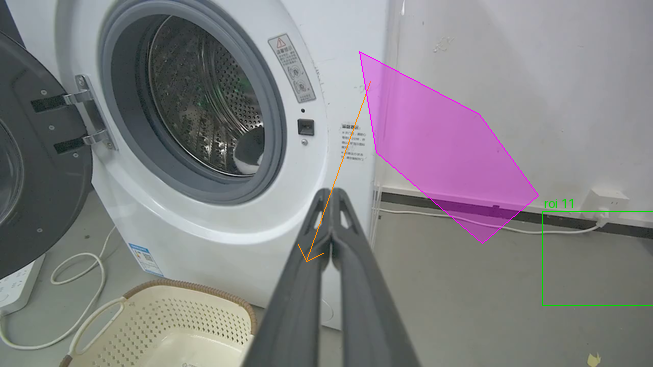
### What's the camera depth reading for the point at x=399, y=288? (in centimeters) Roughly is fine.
about 66 cm

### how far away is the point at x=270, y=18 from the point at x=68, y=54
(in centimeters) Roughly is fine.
about 38 cm

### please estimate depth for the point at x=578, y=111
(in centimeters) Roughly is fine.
about 64 cm

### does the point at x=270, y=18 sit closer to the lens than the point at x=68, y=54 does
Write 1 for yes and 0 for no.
1

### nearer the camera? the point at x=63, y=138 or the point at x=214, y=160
the point at x=63, y=138

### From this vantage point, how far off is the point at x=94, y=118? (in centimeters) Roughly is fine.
about 45 cm

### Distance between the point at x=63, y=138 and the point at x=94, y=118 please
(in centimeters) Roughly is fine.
about 6 cm

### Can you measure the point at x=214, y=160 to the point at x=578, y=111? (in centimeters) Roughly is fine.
about 96 cm

